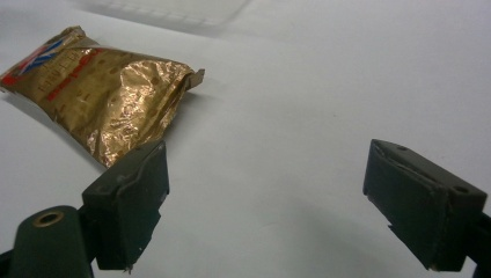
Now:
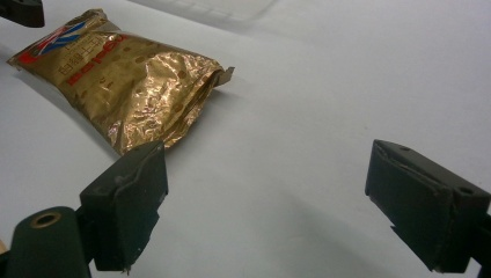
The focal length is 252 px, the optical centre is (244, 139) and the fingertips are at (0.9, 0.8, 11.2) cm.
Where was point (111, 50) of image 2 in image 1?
[87, 64]
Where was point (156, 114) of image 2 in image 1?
[132, 120]
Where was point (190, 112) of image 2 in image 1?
[165, 116]
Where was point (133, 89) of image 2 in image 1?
[109, 99]
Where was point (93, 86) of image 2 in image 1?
[70, 99]
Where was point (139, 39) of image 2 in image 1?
[113, 51]
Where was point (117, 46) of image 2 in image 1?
[92, 60]
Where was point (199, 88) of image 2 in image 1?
[172, 92]
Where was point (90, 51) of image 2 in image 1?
[67, 67]
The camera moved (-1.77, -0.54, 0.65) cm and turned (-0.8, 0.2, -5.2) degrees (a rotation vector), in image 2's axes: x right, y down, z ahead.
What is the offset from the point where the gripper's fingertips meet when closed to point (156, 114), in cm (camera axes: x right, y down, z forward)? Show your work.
Match in image 1: (132, 120)
Lens distortion: small
Corrected for the turn = (132, 120) rotated by (0.8, -0.2, 5.2) degrees = (133, 106)
Parallax in x = 133 − 156 = -23 px
Pixels from centre = 133 − 244 = -111 px
Depth = (focal length × move right − pixels from centre × move ahead) ÷ parallax = (252 × (-1.77) − (-111) × 0.65) ÷ (-23) = (-446.04 − (-72.15)) ÷ (-23) = -373.89 ÷ (-23) = 16.3 cm
Right of the camera = (x − centre x) × depth ÷ focal length = (156 − 244) × 16.3 ÷ 252 = -5.7 cm
Down from the camera = (y − centre y) × depth ÷ focal length = (114 − 139) × 16.3 ÷ 252 = -1.6 cm
Offset = (right, down, depth) − fingertips = (-5.7, -1.6, 16.3) − (0.9, 0.8, 11.2) = (-6.6, -2.4, 5.1) cm
Between the fingers? no
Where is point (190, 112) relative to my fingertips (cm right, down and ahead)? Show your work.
Match in image 1: (165, 116)
Lens distortion: small
Corrected for the turn = (165, 116) rotated by (0.8, -0.2, 5.2) degrees = (166, 105)
Parallax in x = 166 − 190 = -24 px
Pixels from centre = 166 − 244 = -78 px
Depth = (focal length × move right − pixels from centre × move ahead) ÷ parallax = (252 × (-1.77) − (-78) × 0.65) ÷ (-24) = (-446.04 − (-50.7)) ÷ (-24) = -395.34 ÷ (-24) = 16.5 cm
Right of the camera = (x − centre x) × depth ÷ focal length = (190 − 244) × 16.5 ÷ 252 = -3.5 cm
Down from the camera = (y − centre y) × depth ÷ focal length = (112 − 139) × 16.5 ÷ 252 = -1.8 cm
Offset = (right, down, depth) − fingertips = (-3.5, -1.8, 16.5) − (0.9, 0.8, 11.2) = (-4.4, -2.6, 5.3) cm
Between the fingers? no
